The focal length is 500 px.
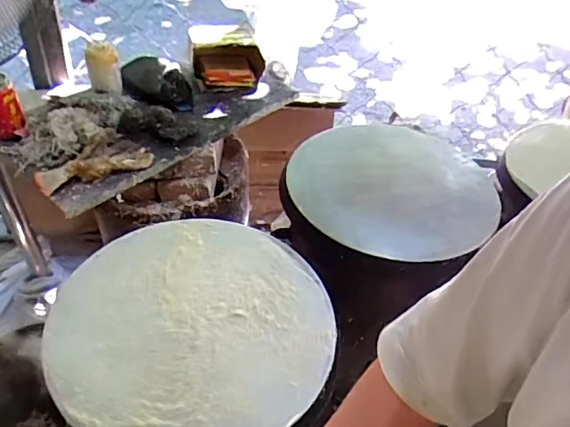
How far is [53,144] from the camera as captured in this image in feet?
3.076

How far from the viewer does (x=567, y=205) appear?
0.953ft

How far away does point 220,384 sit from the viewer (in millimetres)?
619

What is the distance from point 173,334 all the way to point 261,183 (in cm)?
148.4

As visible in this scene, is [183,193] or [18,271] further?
[18,271]

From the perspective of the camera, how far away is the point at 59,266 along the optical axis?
168.5 cm

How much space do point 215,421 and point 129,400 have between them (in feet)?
0.359

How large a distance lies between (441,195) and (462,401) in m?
0.640

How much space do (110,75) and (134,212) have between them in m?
0.305

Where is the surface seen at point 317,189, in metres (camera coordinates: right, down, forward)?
(0.060, -0.044, 0.951)

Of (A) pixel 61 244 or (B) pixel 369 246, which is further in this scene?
(A) pixel 61 244

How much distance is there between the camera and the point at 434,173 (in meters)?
1.057

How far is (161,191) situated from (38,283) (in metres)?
0.891

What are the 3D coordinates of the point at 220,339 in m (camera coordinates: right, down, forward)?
(-0.087, 0.170, 0.666)

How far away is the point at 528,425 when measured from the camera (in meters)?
0.315

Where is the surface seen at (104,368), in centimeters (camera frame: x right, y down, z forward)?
(-23.0, 19.8, 62.0)

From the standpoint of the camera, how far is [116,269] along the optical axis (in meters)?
0.738

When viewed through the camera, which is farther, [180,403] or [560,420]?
[180,403]

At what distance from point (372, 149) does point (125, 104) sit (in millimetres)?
529

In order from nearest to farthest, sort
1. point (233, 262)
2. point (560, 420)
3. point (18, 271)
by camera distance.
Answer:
1. point (560, 420)
2. point (233, 262)
3. point (18, 271)

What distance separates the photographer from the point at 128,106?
1.035 metres

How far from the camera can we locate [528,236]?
12.60 inches

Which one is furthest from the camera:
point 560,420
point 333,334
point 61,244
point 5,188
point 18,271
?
point 61,244
